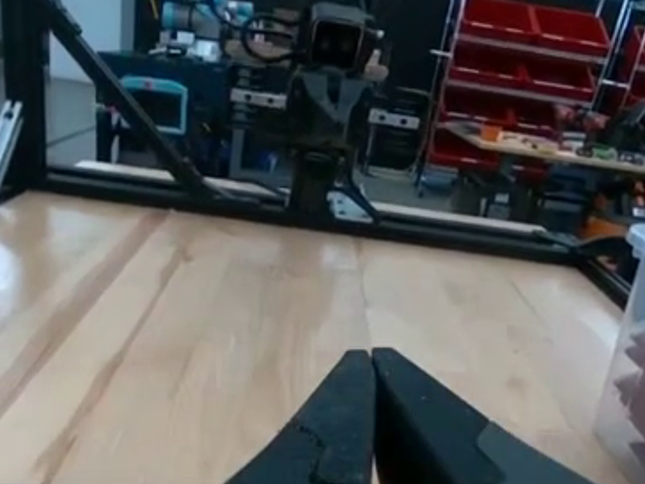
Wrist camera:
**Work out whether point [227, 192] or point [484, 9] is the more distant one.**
point [484, 9]

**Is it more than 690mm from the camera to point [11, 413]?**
no

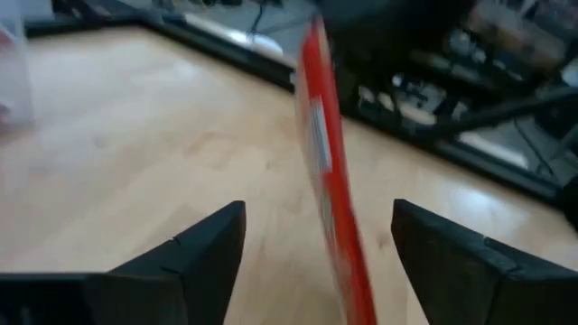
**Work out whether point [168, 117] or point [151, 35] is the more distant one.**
point [151, 35]

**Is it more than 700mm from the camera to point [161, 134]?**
no

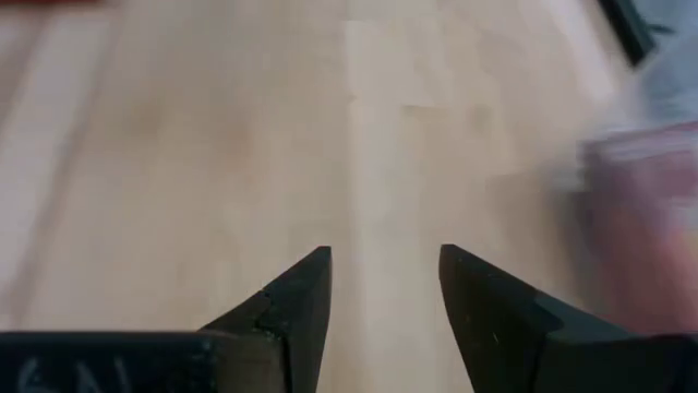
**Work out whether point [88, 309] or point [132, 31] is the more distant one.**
point [132, 31]

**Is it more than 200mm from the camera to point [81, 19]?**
yes

